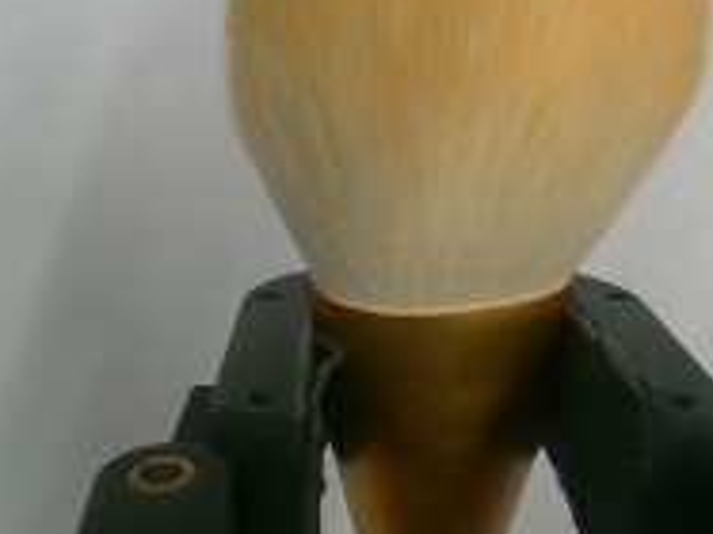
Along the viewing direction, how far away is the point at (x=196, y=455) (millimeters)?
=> 72 mm.
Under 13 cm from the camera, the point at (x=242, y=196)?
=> No.
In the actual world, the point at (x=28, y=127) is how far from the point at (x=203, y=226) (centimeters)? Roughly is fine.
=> 4 cm.
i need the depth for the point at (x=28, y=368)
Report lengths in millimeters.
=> 170 mm.
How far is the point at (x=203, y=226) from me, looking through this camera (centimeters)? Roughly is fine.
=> 17 cm.
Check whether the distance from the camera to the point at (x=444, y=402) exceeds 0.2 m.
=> No.
